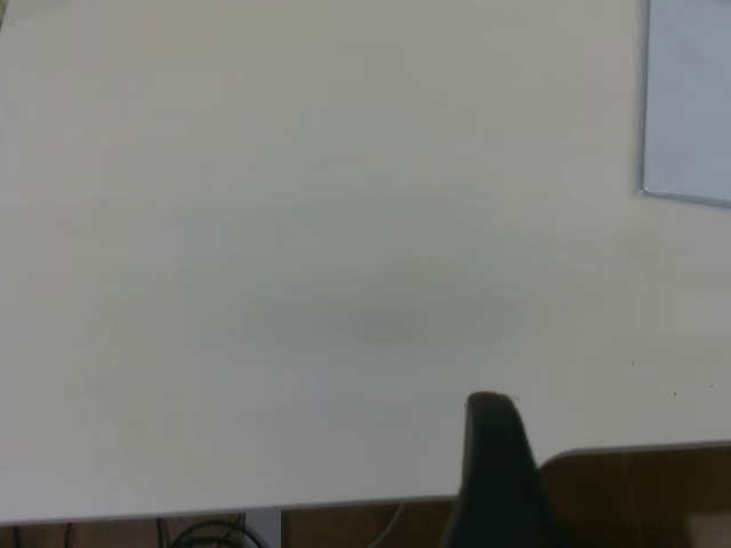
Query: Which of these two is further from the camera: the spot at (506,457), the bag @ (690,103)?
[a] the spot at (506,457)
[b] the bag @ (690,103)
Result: b
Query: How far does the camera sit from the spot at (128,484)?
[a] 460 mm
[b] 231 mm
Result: a
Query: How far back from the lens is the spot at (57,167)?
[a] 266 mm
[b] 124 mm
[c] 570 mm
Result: c
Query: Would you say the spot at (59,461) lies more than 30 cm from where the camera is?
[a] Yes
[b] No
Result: a
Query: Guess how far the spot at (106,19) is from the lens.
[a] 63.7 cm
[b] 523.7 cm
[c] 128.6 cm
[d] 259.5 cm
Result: a
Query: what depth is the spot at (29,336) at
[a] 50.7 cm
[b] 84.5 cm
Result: a
